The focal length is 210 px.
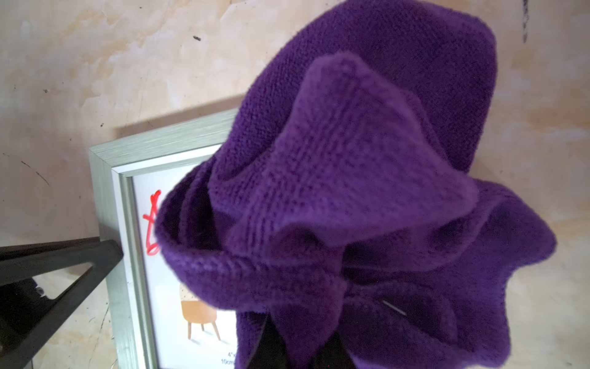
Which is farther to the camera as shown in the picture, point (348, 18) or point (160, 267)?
point (160, 267)

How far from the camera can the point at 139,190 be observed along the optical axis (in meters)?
0.159

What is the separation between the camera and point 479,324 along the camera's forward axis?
0.322ft

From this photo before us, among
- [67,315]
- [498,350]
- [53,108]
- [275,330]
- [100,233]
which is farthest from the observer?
[53,108]

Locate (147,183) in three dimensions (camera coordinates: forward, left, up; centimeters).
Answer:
(15.8, 11.3, -0.1)

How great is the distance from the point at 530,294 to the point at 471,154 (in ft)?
0.249

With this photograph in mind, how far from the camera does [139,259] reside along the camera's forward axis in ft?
0.522

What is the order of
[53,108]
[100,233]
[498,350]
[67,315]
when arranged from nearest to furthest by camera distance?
[498,350] < [67,315] < [100,233] < [53,108]

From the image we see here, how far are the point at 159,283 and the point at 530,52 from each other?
26.2 centimetres

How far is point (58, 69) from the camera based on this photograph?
187mm

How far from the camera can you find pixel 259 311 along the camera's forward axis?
7.4 cm

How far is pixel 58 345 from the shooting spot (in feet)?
0.653

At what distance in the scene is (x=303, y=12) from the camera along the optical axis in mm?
130

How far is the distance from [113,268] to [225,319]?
0.324 ft

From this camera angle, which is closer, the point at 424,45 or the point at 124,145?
the point at 424,45

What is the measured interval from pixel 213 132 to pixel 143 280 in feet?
0.401

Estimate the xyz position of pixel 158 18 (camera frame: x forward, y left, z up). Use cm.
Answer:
(15.7, 10.5, 11.6)

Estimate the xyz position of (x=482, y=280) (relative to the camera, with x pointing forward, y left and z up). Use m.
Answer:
(0.099, -0.090, -0.044)

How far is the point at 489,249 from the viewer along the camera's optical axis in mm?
97

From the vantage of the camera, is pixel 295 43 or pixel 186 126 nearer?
pixel 295 43

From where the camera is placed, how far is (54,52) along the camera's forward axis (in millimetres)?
188

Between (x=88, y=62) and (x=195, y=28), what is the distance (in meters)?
0.109

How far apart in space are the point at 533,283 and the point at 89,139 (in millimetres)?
320
